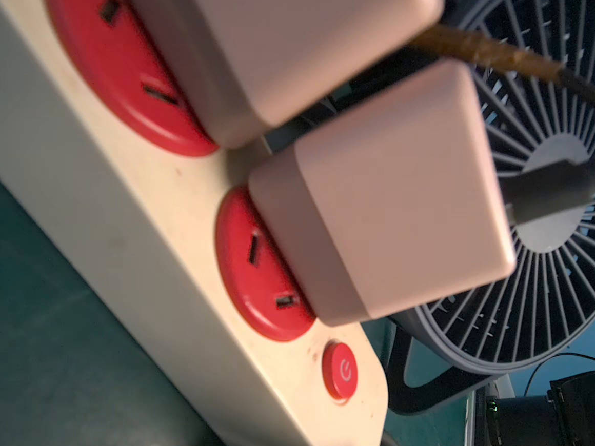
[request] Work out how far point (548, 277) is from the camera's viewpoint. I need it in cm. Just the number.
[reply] 11.7
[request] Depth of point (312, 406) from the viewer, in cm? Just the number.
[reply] 8.1
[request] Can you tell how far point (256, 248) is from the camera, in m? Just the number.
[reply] 0.075
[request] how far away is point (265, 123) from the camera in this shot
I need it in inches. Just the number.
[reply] 2.6
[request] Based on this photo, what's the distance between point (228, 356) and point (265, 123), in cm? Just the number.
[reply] 4.4
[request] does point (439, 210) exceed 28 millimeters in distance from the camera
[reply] Yes
